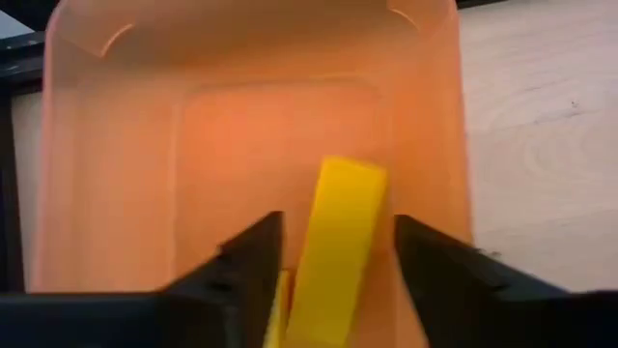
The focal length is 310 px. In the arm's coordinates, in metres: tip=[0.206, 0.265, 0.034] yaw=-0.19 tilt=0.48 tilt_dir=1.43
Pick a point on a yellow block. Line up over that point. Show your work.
Yellow block: pixel (337, 246)
Spot straight below the gripper: (339, 230)
Offset right in the image ~ -0.001 m
Offset up in the image ~ -0.005 m
Image right, in the arm's axes = (cos(yaw), sin(yaw)) = (cos(-0.19), sin(-0.19)) = (0.982, -0.189)
Image up, in the arm's axes = (-sin(yaw), cos(yaw)) = (0.189, 0.982)
Move = offset right * image right + offset up * image up = -0.001 * (0.982, -0.189) + (-0.005) * (0.189, 0.982) = (-0.002, -0.005) m
Goal = tip + move = (0.206, 0.265) + (-0.002, -0.005) = (0.204, 0.260) m
Distance to move = sqrt((-0.002)**2 + (-0.005)**2) = 0.005 m
Lined up to begin with (within 0.02 m)? 0.005 < 0.02, so yes
